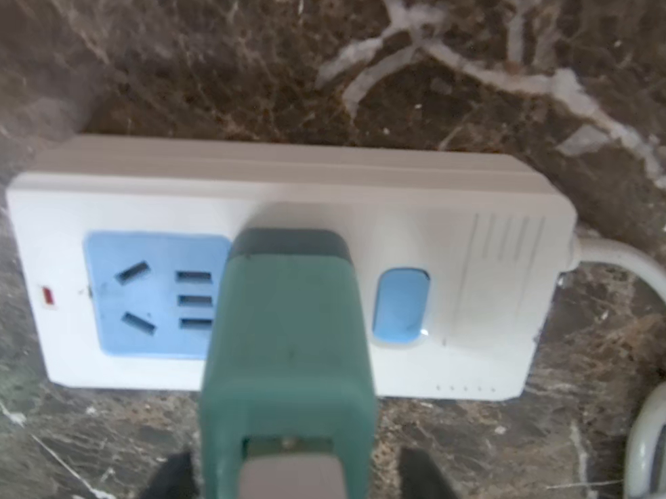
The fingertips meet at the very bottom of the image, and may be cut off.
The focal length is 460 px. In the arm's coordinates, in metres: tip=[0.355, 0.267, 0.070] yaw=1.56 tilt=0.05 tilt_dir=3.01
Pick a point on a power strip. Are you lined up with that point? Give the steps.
Power strip: at (129, 212)
Where the gripper would land: (298, 305)
Error right in the image ≈ -0.037 m
Error up in the image ≈ 0.046 m
Image right, in the arm's axes = (cos(yaw), sin(yaw)) = (cos(1.56), sin(1.56)) = (0.011, 1.000)
Image up, in the arm's axes = (-sin(yaw), cos(yaw)) = (-1.000, 0.011)
Move = error right × image right + error up × image up = -0.037 × (0.011, 1.000) + 0.046 × (-1.000, 0.011) = (-0.046, -0.036) m
Target = tip + move = (0.355, 0.267) + (-0.046, -0.036) = (0.309, 0.231) m
Length of the move = √((-0.046)² + (-0.036)²) = 0.058 m
Lined up (within 0.02 m)? 0.058 ≥ 0.02, so no
